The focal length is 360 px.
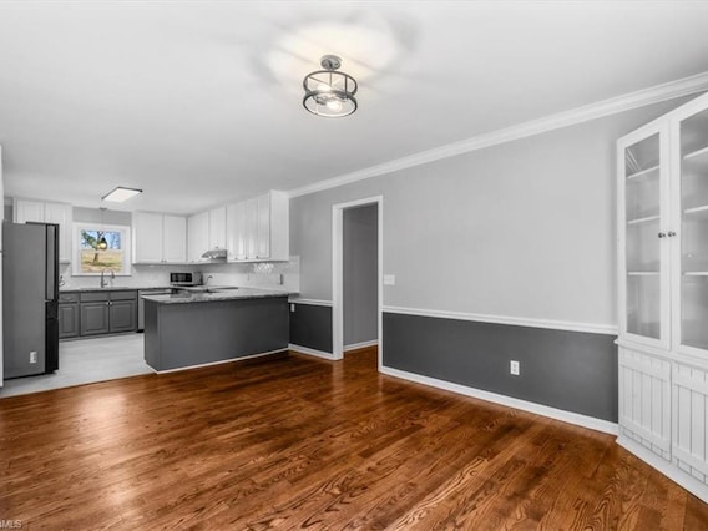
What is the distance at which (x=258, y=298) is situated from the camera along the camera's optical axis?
5.33 m

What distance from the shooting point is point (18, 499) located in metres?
2.03

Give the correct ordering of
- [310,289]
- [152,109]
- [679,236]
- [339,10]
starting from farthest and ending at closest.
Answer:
1. [310,289]
2. [152,109]
3. [679,236]
4. [339,10]

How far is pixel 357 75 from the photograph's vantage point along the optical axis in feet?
7.77

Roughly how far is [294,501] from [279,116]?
9.11ft

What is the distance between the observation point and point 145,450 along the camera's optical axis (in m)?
2.57

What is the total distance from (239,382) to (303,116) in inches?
117

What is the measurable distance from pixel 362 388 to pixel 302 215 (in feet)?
9.54

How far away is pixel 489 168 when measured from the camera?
3.46 m

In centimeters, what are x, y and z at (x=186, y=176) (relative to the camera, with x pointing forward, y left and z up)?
(502, 228, 122)

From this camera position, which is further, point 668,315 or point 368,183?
point 368,183

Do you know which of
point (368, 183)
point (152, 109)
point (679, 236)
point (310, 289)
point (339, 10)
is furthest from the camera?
point (310, 289)

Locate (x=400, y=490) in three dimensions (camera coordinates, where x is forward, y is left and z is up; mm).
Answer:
(2067, -272, -1297)

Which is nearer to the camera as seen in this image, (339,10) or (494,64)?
(339,10)

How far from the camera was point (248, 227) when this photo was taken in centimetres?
623

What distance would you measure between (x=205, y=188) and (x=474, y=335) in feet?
15.0

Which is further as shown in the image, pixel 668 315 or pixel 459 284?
pixel 459 284

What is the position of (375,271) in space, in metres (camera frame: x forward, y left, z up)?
(6.19, -0.38, -0.10)

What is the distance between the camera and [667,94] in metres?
2.47

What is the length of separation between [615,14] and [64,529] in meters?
3.72

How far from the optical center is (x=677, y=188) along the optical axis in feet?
6.99

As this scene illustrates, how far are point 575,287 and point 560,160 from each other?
1080mm

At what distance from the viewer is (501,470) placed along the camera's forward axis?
7.39 feet
